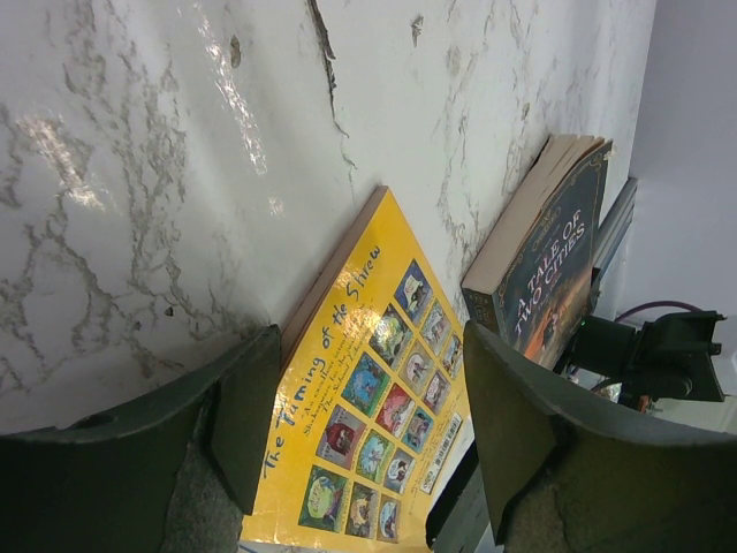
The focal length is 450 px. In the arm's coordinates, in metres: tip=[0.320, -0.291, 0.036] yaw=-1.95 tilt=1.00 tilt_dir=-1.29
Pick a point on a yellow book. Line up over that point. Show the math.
Yellow book: at (370, 415)
Spot straight below the gripper: (328, 319)
Gap right in the picture: about 0.026 m
Gap up in the picture: about -0.057 m
Picture right, in the arm's axes = (cos(yaw), sin(yaw)) = (cos(-1.95), sin(-1.95)) = (-0.370, -0.929)
Picture up, in the arm's axes = (-sin(yaw), cos(yaw)) = (0.929, -0.370)
Move = gap right * picture right + gap up * picture up = 0.026 * (-0.370, -0.929) + (-0.057) * (0.929, -0.370) = (-0.063, -0.003) m
Target = tip + move = (0.320, -0.291) + (-0.063, -0.003) = (0.257, -0.294) m
Length of the move = sqrt((-0.063)^2 + (-0.003)^2) = 0.063 m
Already lined up (within 0.02 m)? 0.063 >= 0.02, so no
